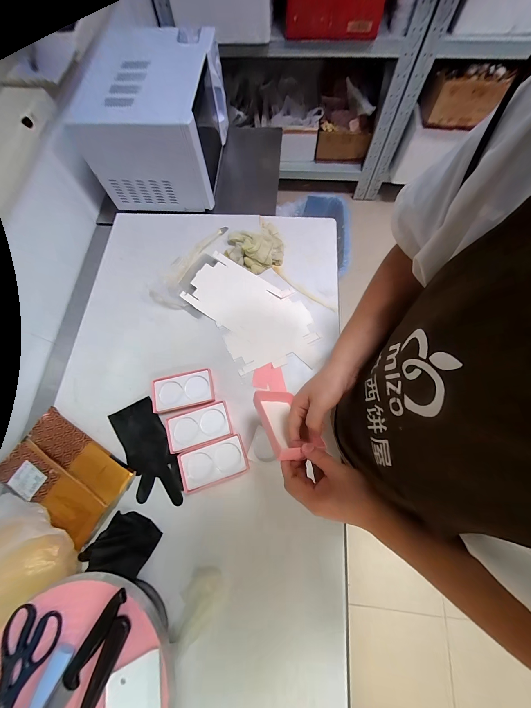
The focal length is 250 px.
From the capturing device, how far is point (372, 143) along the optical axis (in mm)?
1402

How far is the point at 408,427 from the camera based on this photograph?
259mm

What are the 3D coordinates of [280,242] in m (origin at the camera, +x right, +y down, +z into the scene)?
(0.044, -0.334, 0.746)

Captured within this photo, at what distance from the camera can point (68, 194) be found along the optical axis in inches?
29.94

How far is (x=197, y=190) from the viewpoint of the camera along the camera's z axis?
0.76 metres

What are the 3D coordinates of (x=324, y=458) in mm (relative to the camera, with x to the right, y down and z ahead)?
(84, 149, 352)

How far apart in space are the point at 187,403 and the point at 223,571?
14.08 inches

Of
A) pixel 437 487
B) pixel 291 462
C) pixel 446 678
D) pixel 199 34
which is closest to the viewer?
pixel 437 487

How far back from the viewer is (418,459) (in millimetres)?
247

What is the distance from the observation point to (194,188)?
753 millimetres

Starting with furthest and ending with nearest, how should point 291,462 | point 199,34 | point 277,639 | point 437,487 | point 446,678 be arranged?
point 446,678 > point 199,34 > point 277,639 > point 291,462 > point 437,487

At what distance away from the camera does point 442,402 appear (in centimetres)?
22.3

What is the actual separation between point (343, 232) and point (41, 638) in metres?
1.38

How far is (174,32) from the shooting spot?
26.87 inches

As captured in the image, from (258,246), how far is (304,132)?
47.54 inches

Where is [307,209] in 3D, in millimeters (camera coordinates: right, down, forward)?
(194, -676, 1159)

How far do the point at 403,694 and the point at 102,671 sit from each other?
1568 mm

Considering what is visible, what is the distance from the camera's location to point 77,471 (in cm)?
55.1

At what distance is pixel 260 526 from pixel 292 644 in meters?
0.20

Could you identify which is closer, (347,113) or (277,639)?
(277,639)

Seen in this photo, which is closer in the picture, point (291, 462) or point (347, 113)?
point (291, 462)

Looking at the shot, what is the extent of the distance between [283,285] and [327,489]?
53.3 centimetres

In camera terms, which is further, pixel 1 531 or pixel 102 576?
pixel 1 531
